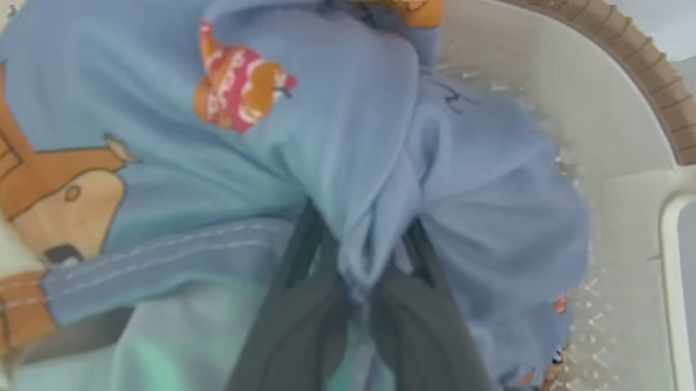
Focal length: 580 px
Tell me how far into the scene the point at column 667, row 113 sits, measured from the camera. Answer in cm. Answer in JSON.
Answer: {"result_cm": 17.0}
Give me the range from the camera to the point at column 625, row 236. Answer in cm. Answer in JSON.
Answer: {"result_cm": 19.3}
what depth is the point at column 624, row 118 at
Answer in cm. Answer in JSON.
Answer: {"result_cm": 17.9}
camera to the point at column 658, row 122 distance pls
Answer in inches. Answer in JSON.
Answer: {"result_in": 6.8}
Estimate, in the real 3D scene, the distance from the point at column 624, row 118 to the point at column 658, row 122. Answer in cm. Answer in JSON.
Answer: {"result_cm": 1.0}
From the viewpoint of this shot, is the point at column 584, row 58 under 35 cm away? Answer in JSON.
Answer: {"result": true}
